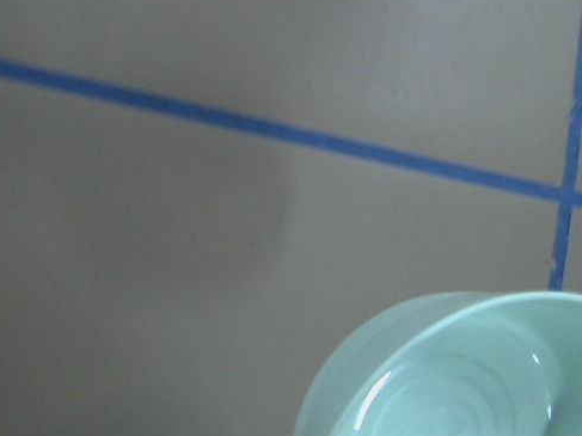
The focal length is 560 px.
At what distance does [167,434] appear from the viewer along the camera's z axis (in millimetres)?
313

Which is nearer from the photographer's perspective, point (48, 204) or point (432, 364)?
point (432, 364)

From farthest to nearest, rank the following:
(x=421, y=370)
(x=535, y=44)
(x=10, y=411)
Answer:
(x=535, y=44) → (x=10, y=411) → (x=421, y=370)

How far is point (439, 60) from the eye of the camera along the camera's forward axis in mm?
357

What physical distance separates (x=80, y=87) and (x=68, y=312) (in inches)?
4.98

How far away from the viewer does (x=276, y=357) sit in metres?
0.33

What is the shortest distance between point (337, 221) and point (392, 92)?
0.09 m

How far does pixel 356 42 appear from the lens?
13.57 inches

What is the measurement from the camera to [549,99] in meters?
0.37

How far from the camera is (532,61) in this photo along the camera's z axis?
37.1 centimetres

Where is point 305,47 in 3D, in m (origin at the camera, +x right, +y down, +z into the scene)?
(0.009, -0.104, 0.337)

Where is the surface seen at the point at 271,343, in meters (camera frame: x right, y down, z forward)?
(-0.011, 0.073, 0.328)

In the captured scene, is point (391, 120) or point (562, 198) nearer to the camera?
point (391, 120)

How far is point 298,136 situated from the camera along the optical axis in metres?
0.33

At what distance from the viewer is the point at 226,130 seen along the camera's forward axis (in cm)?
32.6

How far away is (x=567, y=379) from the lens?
0.20 m

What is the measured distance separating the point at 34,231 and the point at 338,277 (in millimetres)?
177

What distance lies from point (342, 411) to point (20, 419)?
214 mm

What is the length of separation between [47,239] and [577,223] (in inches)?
13.03

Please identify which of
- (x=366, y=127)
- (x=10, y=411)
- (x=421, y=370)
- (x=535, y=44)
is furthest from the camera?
(x=535, y=44)

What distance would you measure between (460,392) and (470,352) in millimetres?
14

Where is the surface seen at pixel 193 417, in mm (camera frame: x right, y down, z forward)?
(-56, 113, 316)

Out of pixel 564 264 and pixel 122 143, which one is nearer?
pixel 122 143
